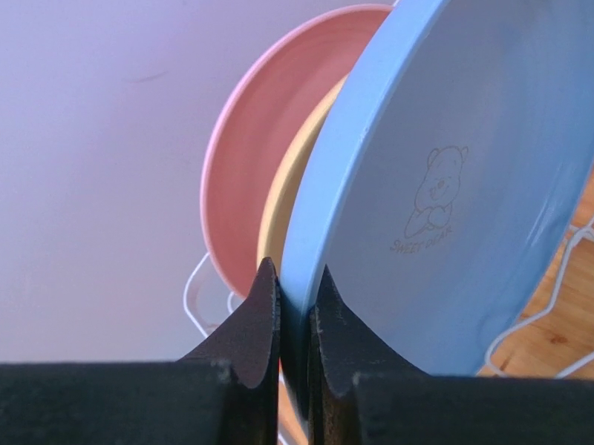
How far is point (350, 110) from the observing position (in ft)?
0.34

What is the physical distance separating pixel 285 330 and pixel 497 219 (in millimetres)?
152

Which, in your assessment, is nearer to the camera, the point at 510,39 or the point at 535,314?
the point at 510,39

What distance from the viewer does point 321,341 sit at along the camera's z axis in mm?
85

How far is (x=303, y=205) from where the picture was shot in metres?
0.11

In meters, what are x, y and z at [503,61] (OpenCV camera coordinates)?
(0.072, -0.056, 0.164)

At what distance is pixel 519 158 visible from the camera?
0.661 feet

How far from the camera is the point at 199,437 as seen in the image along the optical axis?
3.2 centimetres

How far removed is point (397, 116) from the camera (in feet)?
0.47

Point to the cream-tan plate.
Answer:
[288, 190]

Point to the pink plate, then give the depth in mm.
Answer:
(260,129), 263 mm

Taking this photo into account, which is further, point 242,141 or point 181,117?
point 181,117

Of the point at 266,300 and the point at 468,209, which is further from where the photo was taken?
the point at 468,209

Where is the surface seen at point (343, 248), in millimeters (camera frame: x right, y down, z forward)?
(14, 8, 149)

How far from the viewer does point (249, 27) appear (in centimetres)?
36.0

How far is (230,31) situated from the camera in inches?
13.97

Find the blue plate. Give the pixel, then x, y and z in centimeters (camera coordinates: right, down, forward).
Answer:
(478, 151), at (6.9, -2.7, 18.2)

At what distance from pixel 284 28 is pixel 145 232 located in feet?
0.64

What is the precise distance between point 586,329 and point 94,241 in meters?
0.34

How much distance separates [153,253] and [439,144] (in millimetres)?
293
